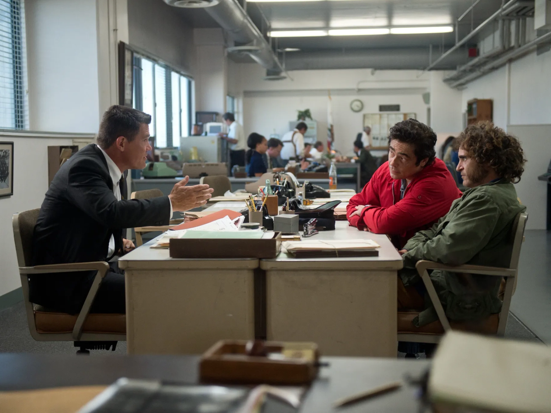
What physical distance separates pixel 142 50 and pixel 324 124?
9.56 metres

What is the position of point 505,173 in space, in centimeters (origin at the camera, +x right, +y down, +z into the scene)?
(93, -13, 233)

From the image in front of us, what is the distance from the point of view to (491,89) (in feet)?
41.2

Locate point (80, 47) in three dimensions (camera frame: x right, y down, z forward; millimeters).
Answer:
(-1881, -1535, 5498)

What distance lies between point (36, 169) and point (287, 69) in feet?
33.2

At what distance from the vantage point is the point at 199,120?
11.5 m

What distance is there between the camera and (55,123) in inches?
219

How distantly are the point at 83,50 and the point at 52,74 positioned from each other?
379 mm

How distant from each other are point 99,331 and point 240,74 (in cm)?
1521

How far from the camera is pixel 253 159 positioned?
751 centimetres

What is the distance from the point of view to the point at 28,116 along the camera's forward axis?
5453 millimetres

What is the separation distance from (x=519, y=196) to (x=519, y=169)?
20.5 ft

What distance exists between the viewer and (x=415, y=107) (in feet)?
55.3

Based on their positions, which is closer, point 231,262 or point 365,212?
point 231,262

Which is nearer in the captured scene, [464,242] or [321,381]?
[321,381]

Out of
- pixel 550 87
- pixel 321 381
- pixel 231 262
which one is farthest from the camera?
pixel 550 87

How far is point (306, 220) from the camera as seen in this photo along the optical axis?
275 cm

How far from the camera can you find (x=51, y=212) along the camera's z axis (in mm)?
2364

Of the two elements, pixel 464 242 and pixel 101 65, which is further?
pixel 101 65

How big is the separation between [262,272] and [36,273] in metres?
0.92

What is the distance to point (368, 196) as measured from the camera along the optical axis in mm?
3190

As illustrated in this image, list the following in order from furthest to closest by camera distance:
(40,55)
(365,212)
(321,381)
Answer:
1. (40,55)
2. (365,212)
3. (321,381)

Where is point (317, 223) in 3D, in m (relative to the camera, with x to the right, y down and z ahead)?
(0.20, 0.08, 2.74)
